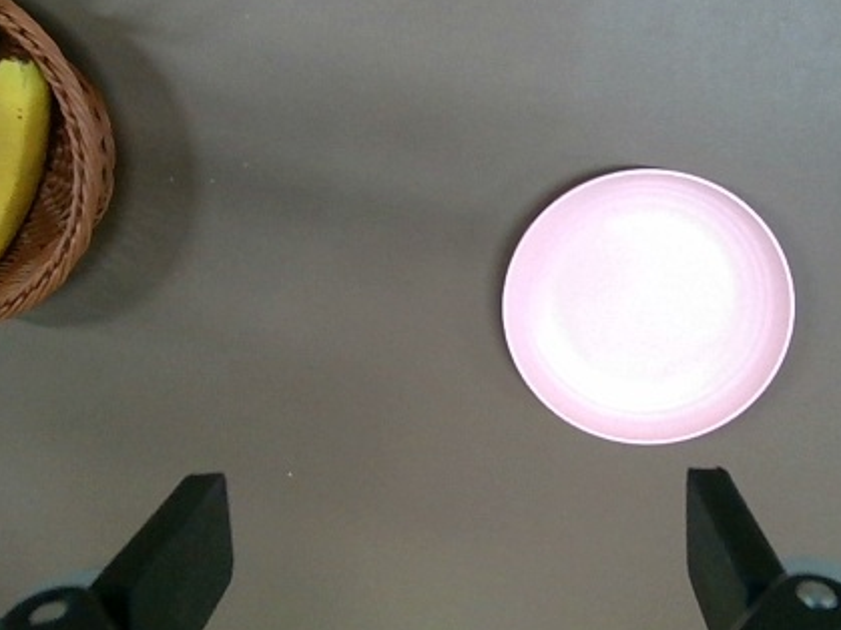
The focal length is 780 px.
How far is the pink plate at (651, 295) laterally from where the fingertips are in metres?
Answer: Right 0.112m.
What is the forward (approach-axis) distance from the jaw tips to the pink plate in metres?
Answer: 0.375m.
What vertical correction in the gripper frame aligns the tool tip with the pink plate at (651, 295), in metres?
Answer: Down 0.048m.
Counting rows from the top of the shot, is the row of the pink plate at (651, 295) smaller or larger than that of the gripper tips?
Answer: Smaller.
